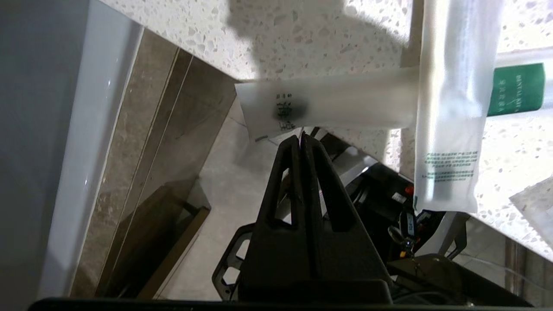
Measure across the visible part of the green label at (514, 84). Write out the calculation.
Physical size ≈ 2.4 cm
Edges: (513, 66), (518, 112)
Size in pixels = √((518 − 513)² + (112 − 66)²) = 46 px
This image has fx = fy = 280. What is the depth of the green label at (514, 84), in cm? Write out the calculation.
Distance from the camera = focal length × physical size ÷ size in pixels = 280 × 2.4 ÷ 46 = 14.6 cm
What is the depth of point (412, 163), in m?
0.173
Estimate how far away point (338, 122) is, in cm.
16.8
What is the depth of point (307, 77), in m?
0.166
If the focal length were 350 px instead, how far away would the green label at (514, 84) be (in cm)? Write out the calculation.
Distance from the camera = focal length × physical size ÷ size in pixels = 350 × 2.4 ÷ 46 = 18.3 cm
